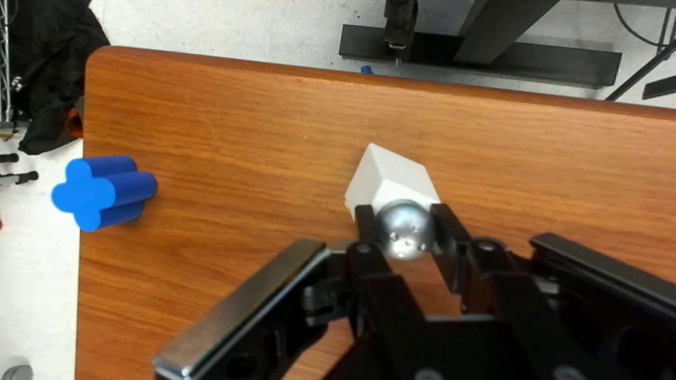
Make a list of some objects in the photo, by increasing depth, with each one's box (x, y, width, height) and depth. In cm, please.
- white block: [345, 144, 95, 76], 17.7 cm
- blue flower-shaped block: [52, 156, 105, 76], 22.6 cm
- black metal stand: [339, 0, 283, 88], 69.9 cm
- black fabric bag: [9, 0, 101, 155], 98.2 cm

